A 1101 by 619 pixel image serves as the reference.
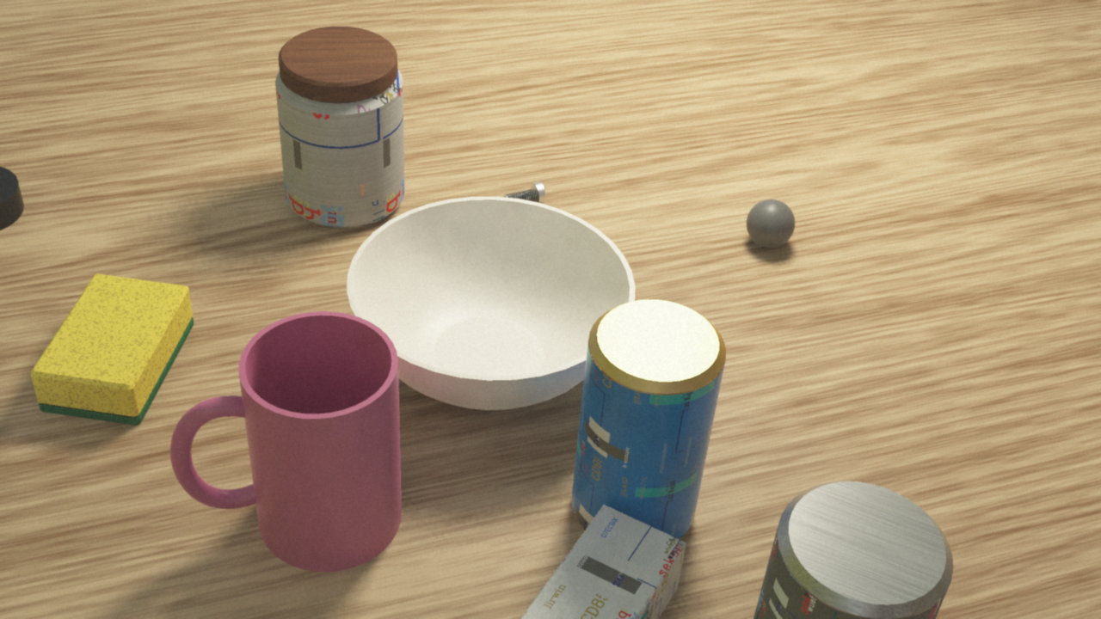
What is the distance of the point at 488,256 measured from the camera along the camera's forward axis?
0.82 metres

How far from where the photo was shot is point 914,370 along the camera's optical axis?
800 mm

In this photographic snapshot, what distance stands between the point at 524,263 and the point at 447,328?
65 mm

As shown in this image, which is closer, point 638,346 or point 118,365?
point 638,346

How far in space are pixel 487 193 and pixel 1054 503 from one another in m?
0.42

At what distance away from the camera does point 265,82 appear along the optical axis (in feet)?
3.30

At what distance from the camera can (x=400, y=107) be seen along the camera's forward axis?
2.760ft

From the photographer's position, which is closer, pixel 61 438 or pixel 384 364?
pixel 384 364

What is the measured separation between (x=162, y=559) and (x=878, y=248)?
0.51 meters

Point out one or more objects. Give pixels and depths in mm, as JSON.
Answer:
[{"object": "jar", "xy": [341, 125], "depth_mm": 814}, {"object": "bowl", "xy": [488, 297], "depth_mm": 816}]

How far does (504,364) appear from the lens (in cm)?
77.6

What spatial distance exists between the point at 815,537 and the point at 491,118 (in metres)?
0.52

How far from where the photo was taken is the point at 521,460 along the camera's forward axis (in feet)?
2.37

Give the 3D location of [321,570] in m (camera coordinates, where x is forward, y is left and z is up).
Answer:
(0.657, 0.115, -0.131)

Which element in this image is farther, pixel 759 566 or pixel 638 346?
pixel 759 566

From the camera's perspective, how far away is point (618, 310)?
637mm

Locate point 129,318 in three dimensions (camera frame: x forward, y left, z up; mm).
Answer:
(747, 240, -5)

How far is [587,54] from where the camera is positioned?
3.504ft
